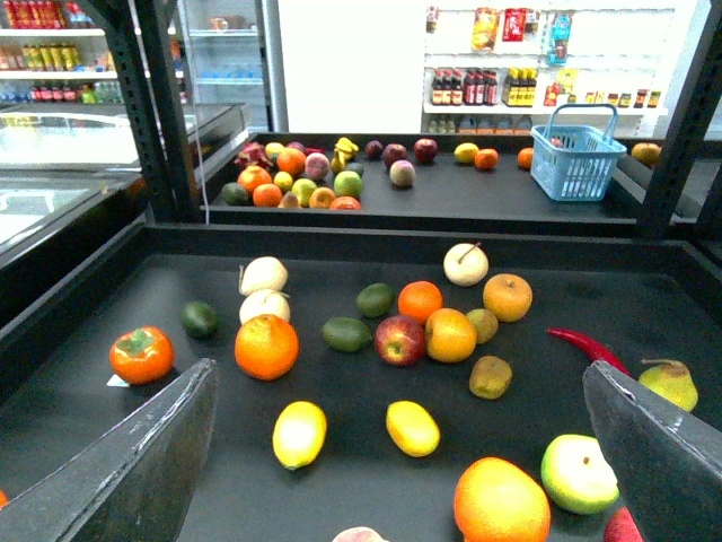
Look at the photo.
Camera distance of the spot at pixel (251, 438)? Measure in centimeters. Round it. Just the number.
60
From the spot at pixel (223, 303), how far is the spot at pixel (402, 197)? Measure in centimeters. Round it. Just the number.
69
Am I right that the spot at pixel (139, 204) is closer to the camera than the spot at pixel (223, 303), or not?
No.
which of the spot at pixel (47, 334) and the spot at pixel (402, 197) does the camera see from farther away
spot at pixel (402, 197)
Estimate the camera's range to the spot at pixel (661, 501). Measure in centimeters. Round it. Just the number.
8
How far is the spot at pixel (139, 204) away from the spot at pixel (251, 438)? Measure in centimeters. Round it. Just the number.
70
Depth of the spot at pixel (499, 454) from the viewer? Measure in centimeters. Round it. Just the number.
57
